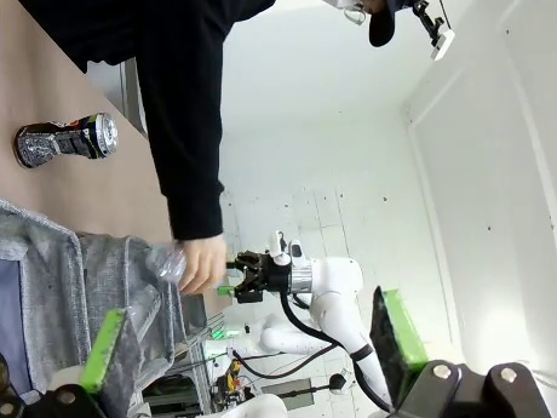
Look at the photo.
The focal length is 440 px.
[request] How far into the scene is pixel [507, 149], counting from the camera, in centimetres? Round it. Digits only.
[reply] 236
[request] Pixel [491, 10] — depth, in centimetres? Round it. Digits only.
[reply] 209
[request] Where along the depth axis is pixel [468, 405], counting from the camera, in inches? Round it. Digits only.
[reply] 4
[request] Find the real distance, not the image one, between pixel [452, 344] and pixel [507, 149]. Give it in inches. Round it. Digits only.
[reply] 80
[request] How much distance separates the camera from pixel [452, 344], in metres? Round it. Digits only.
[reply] 3.63
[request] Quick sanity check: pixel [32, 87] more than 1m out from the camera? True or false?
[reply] False.
